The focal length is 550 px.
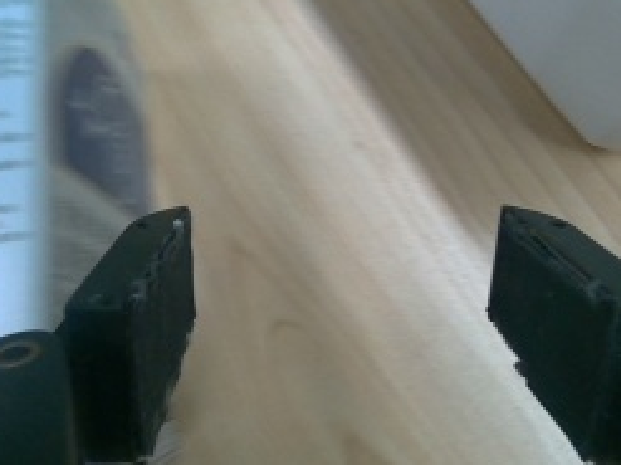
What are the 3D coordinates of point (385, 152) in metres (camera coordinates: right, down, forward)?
(0.027, -0.029, 0.195)

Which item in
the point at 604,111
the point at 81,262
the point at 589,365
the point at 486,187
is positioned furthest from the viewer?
the point at 486,187

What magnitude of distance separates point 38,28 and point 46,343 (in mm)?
78

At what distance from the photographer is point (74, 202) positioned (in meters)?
0.114

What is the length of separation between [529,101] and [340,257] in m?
0.089

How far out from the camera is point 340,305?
0.183m

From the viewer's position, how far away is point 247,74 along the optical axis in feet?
0.667

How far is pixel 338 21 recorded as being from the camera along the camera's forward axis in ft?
0.679

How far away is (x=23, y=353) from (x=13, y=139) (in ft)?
0.187

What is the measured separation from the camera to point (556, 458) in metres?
0.171

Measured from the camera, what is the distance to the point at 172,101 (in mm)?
202

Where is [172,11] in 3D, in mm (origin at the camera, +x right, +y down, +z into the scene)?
(-55, -87, 211)

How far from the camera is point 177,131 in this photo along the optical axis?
199 millimetres

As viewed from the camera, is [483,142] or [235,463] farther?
[483,142]

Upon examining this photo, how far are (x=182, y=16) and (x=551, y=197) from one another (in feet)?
0.502

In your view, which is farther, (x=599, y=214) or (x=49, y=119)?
(x=599, y=214)

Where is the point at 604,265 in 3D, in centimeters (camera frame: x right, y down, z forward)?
(4.2, 0.5, 7.9)

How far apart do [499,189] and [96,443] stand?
15.6cm

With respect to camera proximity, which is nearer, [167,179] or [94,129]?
[94,129]

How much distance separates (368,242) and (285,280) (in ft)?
0.102

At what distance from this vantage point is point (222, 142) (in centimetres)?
19.8

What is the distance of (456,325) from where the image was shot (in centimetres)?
18.1

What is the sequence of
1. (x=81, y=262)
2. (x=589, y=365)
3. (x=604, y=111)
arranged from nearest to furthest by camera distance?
(x=589, y=365)
(x=81, y=262)
(x=604, y=111)
